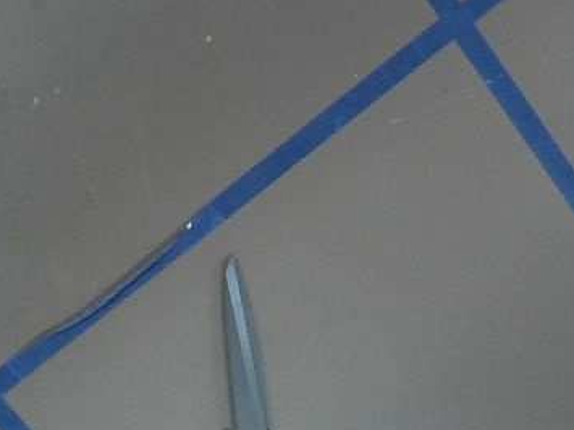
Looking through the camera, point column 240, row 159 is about 29.6 cm away.
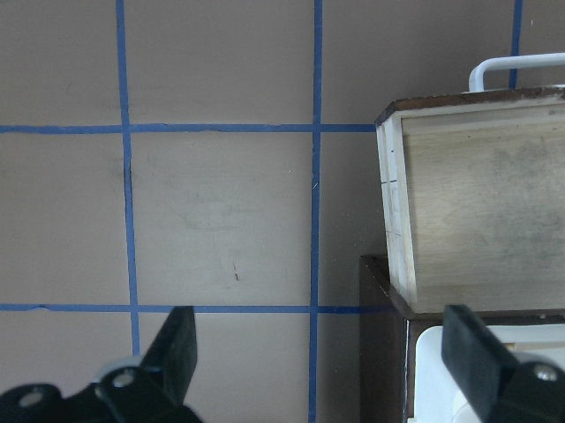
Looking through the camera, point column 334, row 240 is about 53.4 cm away.
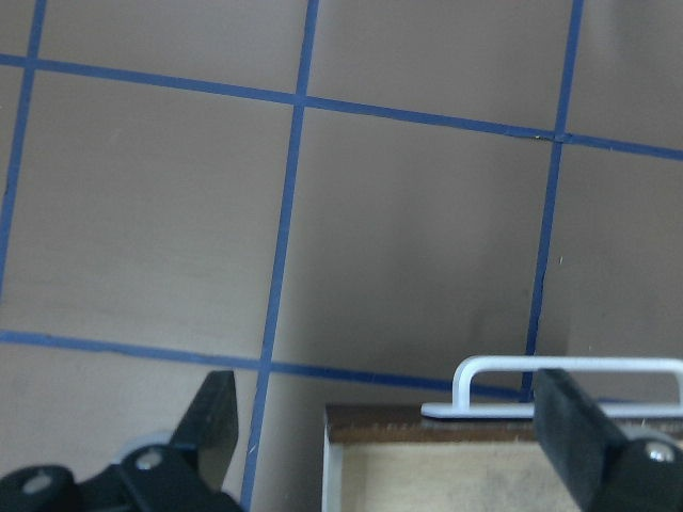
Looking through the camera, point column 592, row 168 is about 47.0 cm away.
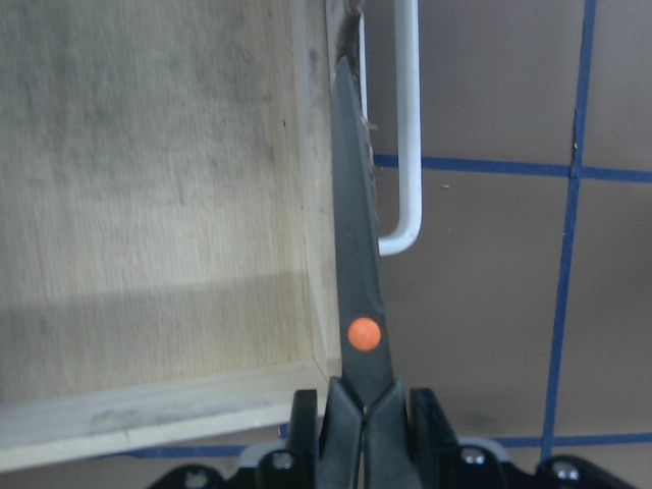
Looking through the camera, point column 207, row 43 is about 24.3 cm away.
